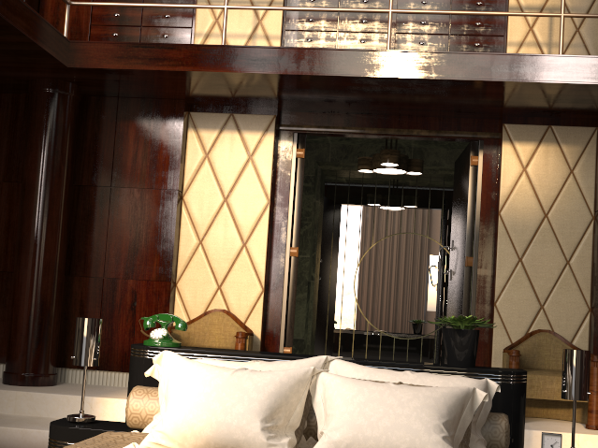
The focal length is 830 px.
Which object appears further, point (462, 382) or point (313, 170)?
point (313, 170)

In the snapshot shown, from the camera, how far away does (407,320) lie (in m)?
7.22

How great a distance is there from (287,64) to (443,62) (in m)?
0.89

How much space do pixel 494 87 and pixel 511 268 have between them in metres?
1.20

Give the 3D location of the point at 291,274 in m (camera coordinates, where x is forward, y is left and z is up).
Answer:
(5.63, 0.05, -0.34)

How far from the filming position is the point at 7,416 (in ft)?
15.5

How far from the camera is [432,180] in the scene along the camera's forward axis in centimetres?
733

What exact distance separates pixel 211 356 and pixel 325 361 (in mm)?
478

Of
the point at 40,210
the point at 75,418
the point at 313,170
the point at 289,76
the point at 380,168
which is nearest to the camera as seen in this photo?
the point at 75,418

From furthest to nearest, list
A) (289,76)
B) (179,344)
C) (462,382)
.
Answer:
(289,76) → (179,344) → (462,382)

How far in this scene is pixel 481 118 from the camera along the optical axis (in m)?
5.54

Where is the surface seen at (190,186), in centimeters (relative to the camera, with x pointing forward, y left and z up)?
(561, 73, 25)

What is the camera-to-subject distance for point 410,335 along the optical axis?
23.6ft

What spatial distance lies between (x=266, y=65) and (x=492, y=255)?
76.3 inches

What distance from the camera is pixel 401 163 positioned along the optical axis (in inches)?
245

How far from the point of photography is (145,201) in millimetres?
5531

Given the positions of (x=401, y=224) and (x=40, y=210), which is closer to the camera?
(x=40, y=210)

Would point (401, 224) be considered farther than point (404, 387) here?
Yes

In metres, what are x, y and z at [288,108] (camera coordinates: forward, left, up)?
(5.62, 0.07, 0.78)

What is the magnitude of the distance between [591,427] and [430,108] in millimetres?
2199

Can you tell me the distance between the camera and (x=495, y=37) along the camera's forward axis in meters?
5.53

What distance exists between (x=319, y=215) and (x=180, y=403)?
488 centimetres

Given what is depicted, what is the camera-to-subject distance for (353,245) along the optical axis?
24.1 feet
